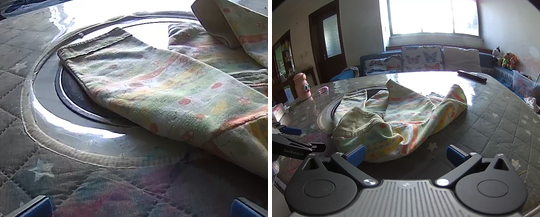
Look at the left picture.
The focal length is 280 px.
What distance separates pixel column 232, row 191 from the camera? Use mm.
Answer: approx. 171 millimeters
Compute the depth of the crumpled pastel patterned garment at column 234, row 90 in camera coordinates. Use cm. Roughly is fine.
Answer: approx. 22 centimeters
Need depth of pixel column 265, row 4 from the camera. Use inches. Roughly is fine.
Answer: approx. 18 inches
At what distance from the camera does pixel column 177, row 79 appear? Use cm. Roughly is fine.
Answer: approx. 26 centimeters
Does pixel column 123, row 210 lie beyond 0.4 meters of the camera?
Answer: no
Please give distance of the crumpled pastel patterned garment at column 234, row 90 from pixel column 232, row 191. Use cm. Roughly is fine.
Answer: approx. 8 centimeters
